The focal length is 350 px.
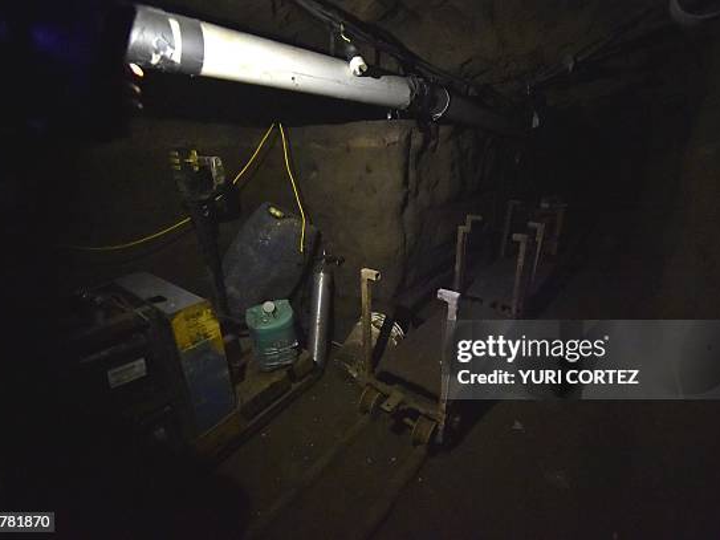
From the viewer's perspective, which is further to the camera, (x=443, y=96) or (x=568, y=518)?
(x=443, y=96)

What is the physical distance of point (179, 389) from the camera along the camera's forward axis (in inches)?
115

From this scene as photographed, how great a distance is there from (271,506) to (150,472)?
1000 millimetres

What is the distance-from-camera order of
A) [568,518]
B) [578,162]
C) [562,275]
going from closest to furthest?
[568,518] → [562,275] → [578,162]

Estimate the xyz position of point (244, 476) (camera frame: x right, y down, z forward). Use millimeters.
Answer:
(-1011, 1822, 3098)

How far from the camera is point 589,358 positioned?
13.3 feet

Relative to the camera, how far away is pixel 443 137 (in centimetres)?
466

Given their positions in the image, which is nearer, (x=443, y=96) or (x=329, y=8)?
(x=329, y=8)

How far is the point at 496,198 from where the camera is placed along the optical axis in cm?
659

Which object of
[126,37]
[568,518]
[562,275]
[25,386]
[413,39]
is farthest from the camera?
[562,275]

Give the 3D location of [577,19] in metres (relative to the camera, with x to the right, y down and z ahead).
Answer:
(2.09, -2.40, 3.28)

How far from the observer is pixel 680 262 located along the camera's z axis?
3181 millimetres

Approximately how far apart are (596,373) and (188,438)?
4.31 m

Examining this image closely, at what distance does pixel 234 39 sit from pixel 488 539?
12.3 feet

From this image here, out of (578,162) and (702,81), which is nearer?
(702,81)

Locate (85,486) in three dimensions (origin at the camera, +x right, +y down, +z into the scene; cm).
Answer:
(-193, 153, 251)

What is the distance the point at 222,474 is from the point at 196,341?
124cm

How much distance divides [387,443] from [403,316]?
5.68 ft

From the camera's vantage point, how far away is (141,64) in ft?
6.02

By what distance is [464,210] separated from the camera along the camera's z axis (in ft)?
18.5

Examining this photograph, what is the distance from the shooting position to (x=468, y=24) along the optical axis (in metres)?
3.10

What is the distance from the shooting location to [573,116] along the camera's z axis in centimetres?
788

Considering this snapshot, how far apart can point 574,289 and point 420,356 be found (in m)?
3.84
